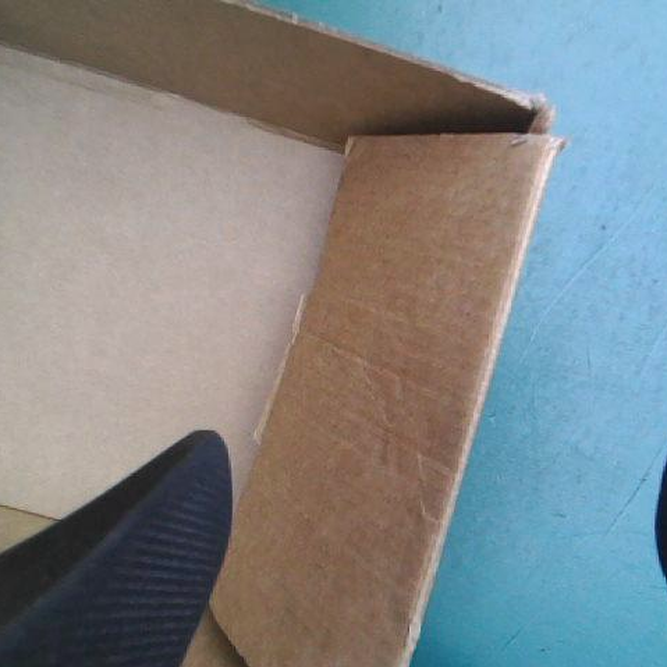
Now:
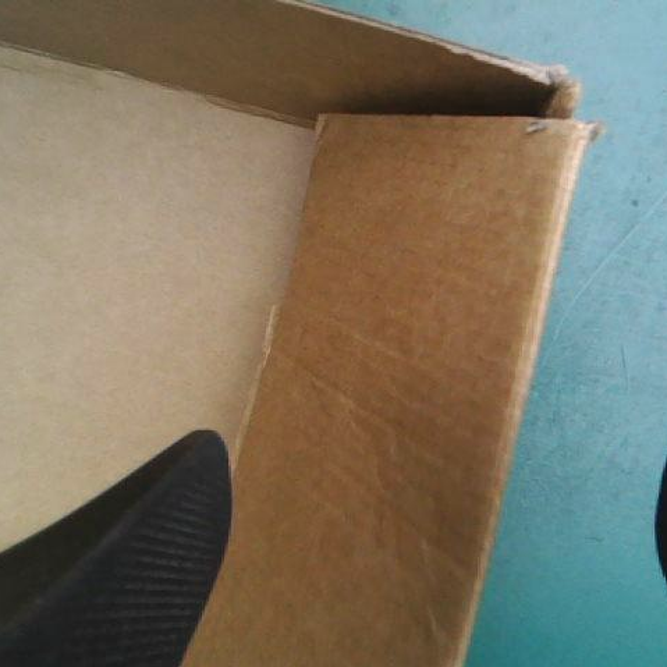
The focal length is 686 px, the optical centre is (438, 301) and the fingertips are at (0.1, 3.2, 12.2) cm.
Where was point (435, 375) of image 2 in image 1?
[433, 331]
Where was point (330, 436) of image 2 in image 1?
[347, 390]
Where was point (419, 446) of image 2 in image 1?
[418, 385]
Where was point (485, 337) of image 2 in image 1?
[472, 298]
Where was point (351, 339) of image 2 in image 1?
[367, 312]
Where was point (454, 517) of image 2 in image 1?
[443, 431]
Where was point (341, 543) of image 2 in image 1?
[353, 467]
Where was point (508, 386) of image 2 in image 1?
[488, 332]
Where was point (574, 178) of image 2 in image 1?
[544, 179]
